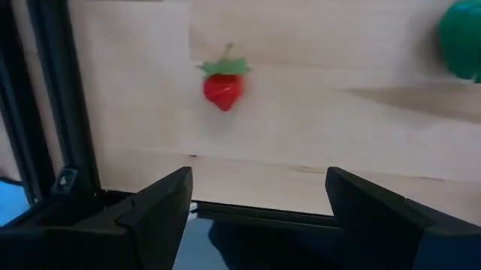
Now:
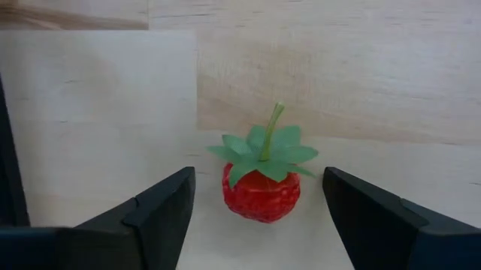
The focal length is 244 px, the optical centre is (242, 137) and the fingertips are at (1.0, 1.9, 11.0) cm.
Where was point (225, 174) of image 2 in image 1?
[203, 80]
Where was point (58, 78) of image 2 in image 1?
[107, 31]
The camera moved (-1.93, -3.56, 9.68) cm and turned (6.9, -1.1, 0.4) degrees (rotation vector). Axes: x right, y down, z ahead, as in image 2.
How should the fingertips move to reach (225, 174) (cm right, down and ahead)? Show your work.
Same point in image 1: (203, 80)
Lens distortion: small
Without the rotation = (203, 80) rotated by (-6.9, 1.1, -0.4) degrees = (208, 111)
Shift in y = 111 - 174 = -63 px
Pixels from centre = 111 - 137 = -26 px
Depth = (focal length * move down - pixels from centre * move ahead) / shift = (244 * (-3.56) - (-26) * 9.68) / (-63) = (-868.64 - (-251.68)) / (-63) = -616.96 / (-63) = 9.8 cm
Right of the camera = (x - centre x) * depth / focal length = (225 - 242) * 9.8 / 244 = -0.7 cm
Down from the camera = (y - centre y) * depth / focal length = (174 - 137) * 9.8 / 244 = 1.5 cm
From the fingertips = (right, down, depth) - fingertips = (-0.7, 1.5, 9.8) - (1.0, 1.9, 11.0) = (-1.7, -0.4, -1.2) cm
Would the fingertips close on that exact spot? yes
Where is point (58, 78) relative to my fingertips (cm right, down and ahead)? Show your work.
Same point in image 1: (107, 31)
Lens distortion: small
Without the rotation = (107, 31) rotated by (-6.9, 1.1, -0.4) degrees = (118, 66)
Shift in x = 118 - 58 = 60 px
Pixels from centre = 118 - 242 = -124 px
Depth = (focal length * move right - pixels from centre * move ahead) / shift = (244 * (-1.93) - (-124) * 9.68) / 60 = (-470.92 - (-1200.32)) / 60 = 729.4 / 60 = 12.2 cm
Right of the camera = (x - centre x) * depth / focal length = (58 - 242) * 12.2 / 244 = -9.2 cm
Down from the camera = (y - centre y) * depth / focal length = (78 - 137) * 12.2 / 244 = -2.9 cm
From the fingertips = (right, down, depth) - fingertips = (-9.2, -2.9, 12.2) - (1.0, 1.9, 11.0) = (-10.2, -4.8, 1.2) cm
Would the fingertips close on that exact spot? no
